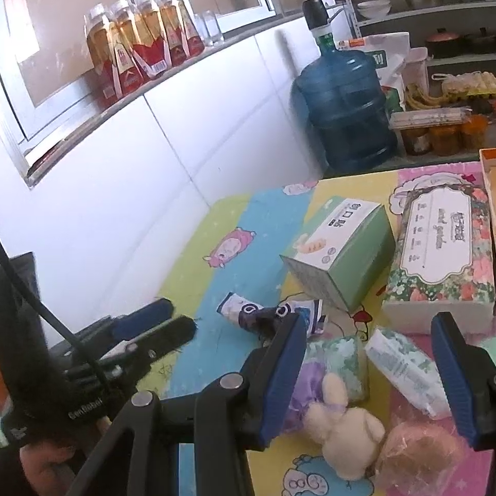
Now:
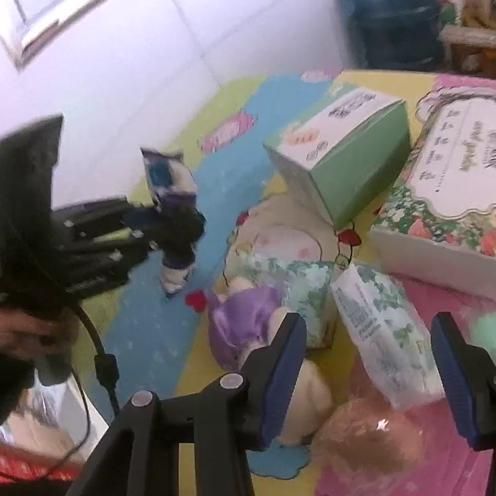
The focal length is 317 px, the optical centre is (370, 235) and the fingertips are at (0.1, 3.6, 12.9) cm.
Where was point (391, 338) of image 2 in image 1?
[417, 370]
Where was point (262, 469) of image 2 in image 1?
out of view
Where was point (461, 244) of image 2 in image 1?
[448, 298]
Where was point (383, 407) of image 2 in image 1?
[423, 420]
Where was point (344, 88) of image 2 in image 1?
[333, 201]
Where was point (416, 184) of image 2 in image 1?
[407, 265]
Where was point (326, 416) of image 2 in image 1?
[382, 443]
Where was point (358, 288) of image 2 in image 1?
[385, 343]
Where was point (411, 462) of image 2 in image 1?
[456, 456]
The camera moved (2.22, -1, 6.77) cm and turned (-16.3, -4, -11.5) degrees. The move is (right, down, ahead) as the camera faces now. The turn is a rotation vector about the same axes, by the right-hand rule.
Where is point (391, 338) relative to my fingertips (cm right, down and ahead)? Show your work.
Same point in image 1: (417, 370)
Lens distortion: too large to triangulate
Estimated depth ≈ 13.5 cm
Right of the camera ≈ 0.9 cm
Down from the camera ≈ 4.6 cm
Offset = (right, down, depth) − fingertips = (0.9, 4.6, 13.5) − (0.1, 3.6, 12.9) = (0.8, 1.0, 0.6) cm
Between the fingers? maybe
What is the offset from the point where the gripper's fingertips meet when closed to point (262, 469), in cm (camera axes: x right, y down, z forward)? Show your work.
Same point in image 1: out of view, so can't triangulate
Estimated depth ≈ 15.4 cm
Right of the camera ≈ -7.0 cm
Down from the camera ≈ 15.1 cm
Offset = (right, down, depth) − fingertips = (-7.0, 15.1, 15.4) − (0.1, 3.6, 12.9) = (-7.1, 11.5, 2.5) cm
Between the fingers? no
